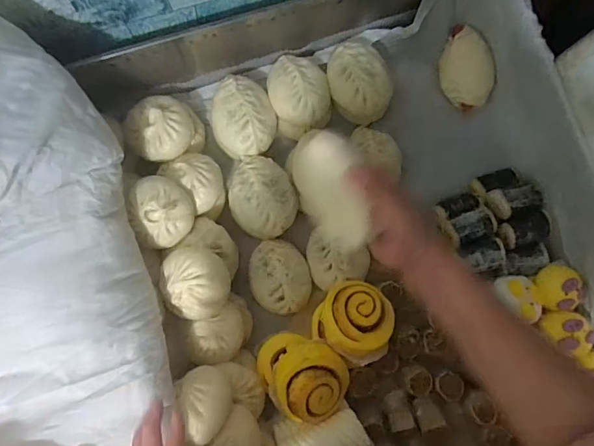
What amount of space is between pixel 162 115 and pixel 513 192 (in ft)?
1.696

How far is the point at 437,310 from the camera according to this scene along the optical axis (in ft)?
1.411

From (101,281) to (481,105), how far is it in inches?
23.58

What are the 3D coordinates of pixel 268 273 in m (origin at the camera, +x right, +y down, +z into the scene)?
(-0.041, 0.073, 0.622)

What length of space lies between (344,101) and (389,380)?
41.9 cm

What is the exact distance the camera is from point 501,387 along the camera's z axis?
1.323 feet

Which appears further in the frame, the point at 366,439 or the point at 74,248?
the point at 366,439

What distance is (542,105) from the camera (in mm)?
589

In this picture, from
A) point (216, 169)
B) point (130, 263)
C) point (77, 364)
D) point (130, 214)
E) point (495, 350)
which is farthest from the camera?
point (216, 169)

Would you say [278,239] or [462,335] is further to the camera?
[278,239]

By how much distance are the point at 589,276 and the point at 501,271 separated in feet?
0.373

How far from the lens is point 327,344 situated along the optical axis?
1.859 ft

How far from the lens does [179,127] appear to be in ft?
1.952

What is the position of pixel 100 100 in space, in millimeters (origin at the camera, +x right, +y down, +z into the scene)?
(-372, -232, 811)

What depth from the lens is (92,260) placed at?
1.541 ft

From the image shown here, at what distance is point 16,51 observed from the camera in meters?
0.417

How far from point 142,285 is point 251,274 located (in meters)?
0.178

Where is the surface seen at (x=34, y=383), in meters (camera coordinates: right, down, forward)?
(-0.267, 0.163, 0.438)

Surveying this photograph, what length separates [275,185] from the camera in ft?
1.973

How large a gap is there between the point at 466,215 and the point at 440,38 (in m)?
0.279

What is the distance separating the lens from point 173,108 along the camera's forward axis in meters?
0.601

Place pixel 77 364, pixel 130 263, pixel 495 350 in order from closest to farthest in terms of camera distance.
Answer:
1. pixel 495 350
2. pixel 77 364
3. pixel 130 263

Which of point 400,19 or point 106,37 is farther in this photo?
point 400,19
